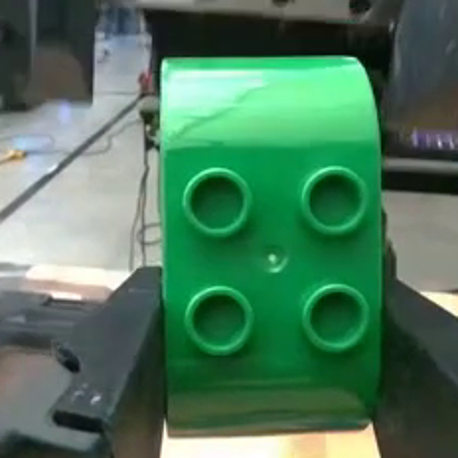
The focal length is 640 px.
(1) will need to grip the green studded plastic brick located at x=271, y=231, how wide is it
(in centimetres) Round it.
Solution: 3 centimetres
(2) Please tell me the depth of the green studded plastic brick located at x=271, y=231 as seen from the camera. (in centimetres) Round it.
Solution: 9 centimetres
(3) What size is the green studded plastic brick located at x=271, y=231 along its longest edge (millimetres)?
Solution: 56 millimetres
